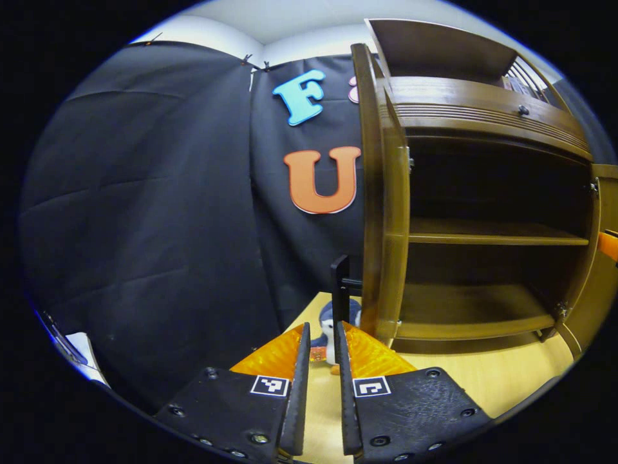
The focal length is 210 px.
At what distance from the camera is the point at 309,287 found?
0.879 m

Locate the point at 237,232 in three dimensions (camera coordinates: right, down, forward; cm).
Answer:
(-26.7, 0.1, 73.2)

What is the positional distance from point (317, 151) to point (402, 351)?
784mm

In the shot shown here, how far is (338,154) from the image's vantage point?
691 millimetres

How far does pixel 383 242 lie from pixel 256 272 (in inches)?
29.59

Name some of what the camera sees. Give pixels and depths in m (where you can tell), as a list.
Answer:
- light wooden floor [500, 380]
- black stand [340, 283]: 0.144 m
- small penguin toy [327, 328]

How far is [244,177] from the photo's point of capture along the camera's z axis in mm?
730

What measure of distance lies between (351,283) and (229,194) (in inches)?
26.17

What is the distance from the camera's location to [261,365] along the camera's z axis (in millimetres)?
78

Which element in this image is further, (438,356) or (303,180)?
(303,180)

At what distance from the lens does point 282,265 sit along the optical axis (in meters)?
0.885

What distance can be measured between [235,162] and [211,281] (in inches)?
19.60

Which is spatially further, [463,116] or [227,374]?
[463,116]

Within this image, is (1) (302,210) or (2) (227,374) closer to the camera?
(2) (227,374)

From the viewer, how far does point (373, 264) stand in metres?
0.131

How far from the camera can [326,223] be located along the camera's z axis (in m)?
0.769

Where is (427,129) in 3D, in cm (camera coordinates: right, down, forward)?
(19.1, -19.7, 26.3)

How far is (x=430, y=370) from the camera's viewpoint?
0.180 ft
